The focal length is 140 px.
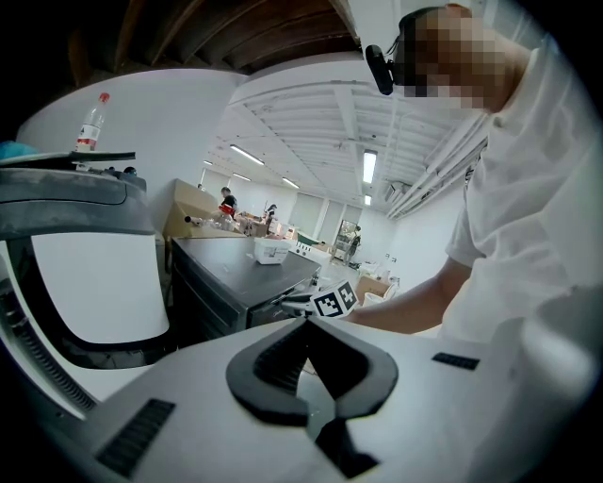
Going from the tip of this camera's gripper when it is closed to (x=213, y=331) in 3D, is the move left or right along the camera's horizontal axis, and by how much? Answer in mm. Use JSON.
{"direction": "left", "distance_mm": 307}

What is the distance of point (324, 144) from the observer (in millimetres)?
2502

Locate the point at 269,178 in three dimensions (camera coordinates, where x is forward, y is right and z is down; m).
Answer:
(4.569, -1.163, -2.219)

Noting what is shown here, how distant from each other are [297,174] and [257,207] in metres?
1.831

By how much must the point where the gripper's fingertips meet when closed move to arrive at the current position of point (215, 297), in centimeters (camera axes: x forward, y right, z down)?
(24.5, -26.1, 10.1)

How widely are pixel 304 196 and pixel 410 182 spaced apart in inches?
124.73

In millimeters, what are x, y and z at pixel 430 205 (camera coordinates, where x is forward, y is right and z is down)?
(2211, 2477, -753)

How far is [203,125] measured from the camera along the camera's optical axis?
101.2cm

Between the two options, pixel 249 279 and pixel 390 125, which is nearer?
pixel 249 279

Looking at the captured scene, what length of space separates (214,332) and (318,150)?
3.444 meters

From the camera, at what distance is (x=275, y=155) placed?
142.20 inches

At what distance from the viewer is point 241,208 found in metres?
5.198

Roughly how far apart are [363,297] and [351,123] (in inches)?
116.72

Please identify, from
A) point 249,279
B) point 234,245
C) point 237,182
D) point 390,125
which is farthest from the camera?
point 237,182

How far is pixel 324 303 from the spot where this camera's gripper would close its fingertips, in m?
0.199

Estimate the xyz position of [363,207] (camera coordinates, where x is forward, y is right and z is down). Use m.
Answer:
(4.344, 1.918, -1.179)

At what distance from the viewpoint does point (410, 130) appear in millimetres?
1265

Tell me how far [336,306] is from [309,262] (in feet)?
1.748

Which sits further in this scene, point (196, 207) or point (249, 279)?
point (196, 207)

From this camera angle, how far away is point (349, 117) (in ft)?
4.394

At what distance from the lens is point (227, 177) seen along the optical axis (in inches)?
183.18

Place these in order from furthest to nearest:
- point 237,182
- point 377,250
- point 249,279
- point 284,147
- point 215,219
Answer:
point 237,182 > point 377,250 > point 284,147 > point 215,219 > point 249,279

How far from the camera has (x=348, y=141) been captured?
181.3 centimetres

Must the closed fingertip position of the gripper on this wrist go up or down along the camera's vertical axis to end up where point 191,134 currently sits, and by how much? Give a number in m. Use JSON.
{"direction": "up", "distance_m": 1.101}

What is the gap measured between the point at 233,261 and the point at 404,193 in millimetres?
3479

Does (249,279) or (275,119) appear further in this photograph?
(275,119)

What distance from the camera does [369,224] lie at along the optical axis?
14.099 feet
